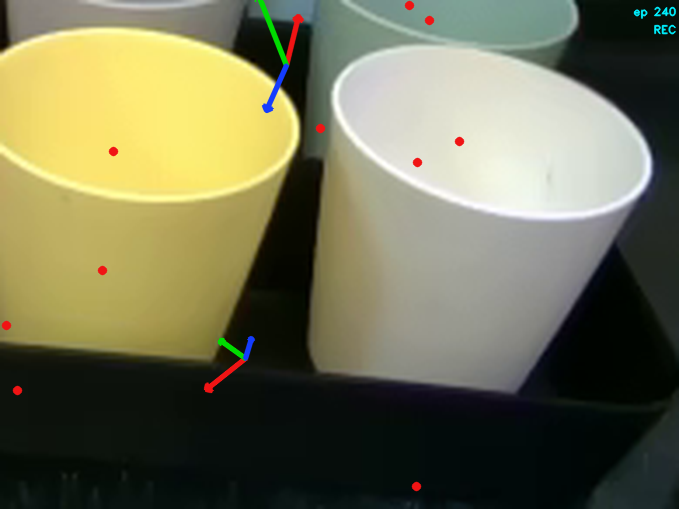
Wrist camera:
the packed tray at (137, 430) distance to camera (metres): 0.271
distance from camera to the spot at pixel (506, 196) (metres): 0.315
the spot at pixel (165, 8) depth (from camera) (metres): 0.304
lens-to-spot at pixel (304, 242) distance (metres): 0.345
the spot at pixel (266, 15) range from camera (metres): 0.433
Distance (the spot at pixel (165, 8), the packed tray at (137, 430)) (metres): 0.114
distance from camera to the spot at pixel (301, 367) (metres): 0.331
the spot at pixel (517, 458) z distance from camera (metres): 0.290
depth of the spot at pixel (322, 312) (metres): 0.301
